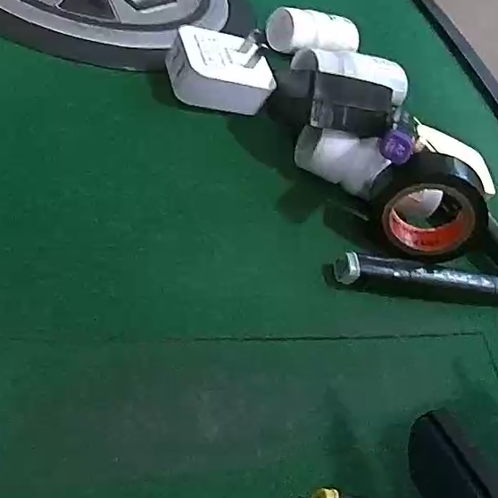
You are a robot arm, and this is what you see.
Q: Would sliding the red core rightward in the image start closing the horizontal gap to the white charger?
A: no
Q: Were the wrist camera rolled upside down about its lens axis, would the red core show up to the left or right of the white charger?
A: left
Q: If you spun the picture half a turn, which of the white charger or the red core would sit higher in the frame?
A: the red core
